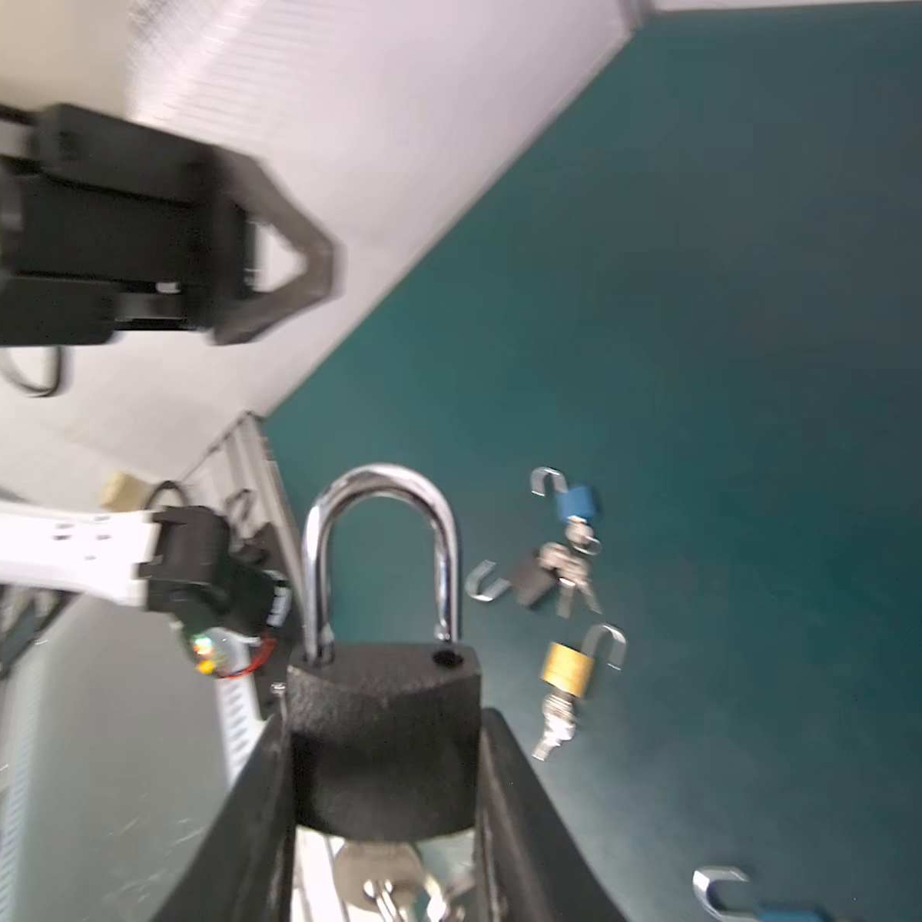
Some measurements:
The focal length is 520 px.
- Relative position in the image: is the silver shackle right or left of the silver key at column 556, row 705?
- left
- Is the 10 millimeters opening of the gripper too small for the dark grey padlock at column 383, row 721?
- yes
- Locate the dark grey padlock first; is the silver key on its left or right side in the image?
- right
